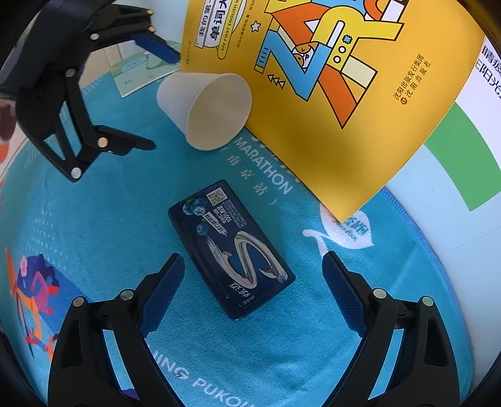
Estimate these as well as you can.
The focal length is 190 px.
gripper aperture needed for the small dark blue box? Answer in a sentence.
A grasp on the small dark blue box requires a jaw opening of about 1.9 inches.
Give me the range from the camera to the small dark blue box. Answer in a sentence.
The z-distance from the camera to the small dark blue box is 4.6 inches.
From the camera, how far is the white paper cup? Answer in a sentence.
Relative to the camera, the white paper cup sits at a depth of 5.5 inches.
